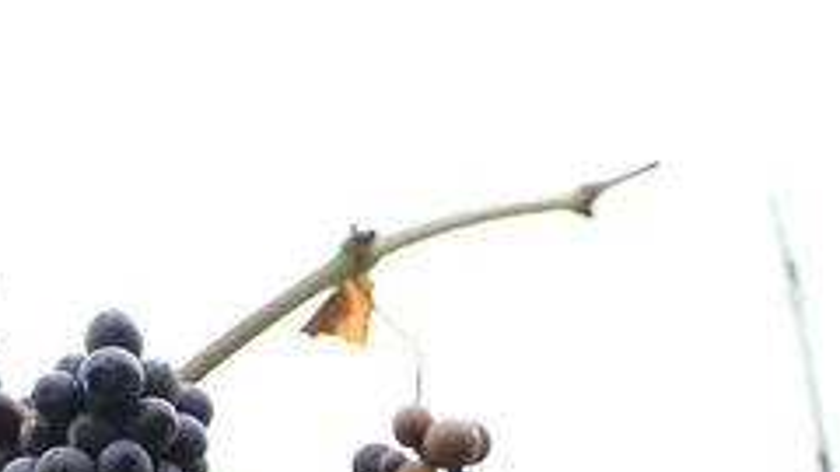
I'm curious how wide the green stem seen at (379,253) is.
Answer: 0.8 centimeters
